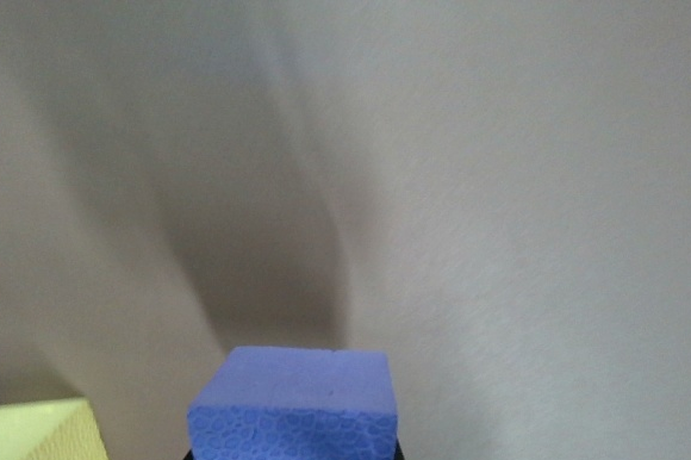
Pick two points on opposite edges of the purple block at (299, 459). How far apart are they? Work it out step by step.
Real size ≈ 5.5 cm
Endpoints: (195, 459), (392, 459)
Size in the image = 392 - 195 = 197 px
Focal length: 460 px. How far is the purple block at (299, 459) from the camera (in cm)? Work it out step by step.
Depth = focal length * real size / size in the image = 460 * 5.5 / 197 = 12.8 cm
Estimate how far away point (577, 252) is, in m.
0.212
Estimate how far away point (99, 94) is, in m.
0.207
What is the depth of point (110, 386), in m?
0.256
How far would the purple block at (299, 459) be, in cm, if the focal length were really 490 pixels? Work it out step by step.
Depth = focal length * real size / size in the image = 490 * 5.5 / 197 = 13.7 cm
